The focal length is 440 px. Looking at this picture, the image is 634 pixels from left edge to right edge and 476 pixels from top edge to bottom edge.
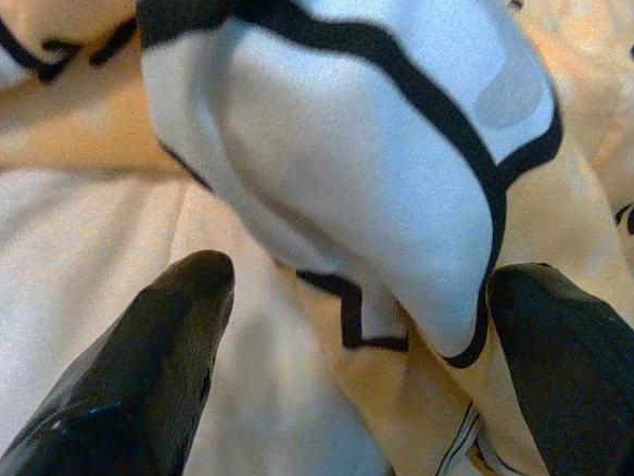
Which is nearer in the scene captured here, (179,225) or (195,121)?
(195,121)

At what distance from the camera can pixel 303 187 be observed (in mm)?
71

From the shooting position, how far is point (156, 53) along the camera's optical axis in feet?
0.215

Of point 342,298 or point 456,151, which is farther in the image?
point 342,298

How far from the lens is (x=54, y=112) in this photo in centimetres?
13.7

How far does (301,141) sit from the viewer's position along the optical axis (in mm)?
66

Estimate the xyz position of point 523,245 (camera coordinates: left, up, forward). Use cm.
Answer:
(-5.0, -0.2, 10.5)

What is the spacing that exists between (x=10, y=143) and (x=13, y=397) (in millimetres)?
73

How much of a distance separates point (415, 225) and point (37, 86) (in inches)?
5.09

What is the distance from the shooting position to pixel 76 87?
13.9cm

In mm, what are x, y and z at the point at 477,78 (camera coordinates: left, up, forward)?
(-28, 28, 76)

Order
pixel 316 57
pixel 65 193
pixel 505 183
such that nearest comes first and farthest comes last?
pixel 316 57
pixel 505 183
pixel 65 193

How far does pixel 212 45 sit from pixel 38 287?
4.06 inches

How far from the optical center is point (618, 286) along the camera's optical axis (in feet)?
0.404

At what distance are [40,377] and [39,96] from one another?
85 millimetres

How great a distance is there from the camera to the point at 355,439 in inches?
5.67

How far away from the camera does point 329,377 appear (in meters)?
0.137

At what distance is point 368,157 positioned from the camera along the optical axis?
0.067 metres

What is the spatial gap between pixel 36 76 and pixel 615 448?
171mm

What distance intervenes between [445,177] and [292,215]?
0.028 metres

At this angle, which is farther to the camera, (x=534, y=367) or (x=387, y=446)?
(x=387, y=446)

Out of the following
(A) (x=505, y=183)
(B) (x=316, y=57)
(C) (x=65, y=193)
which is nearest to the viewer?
(B) (x=316, y=57)

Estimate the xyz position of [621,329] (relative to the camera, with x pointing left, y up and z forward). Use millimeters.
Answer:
(-48, -14, 68)
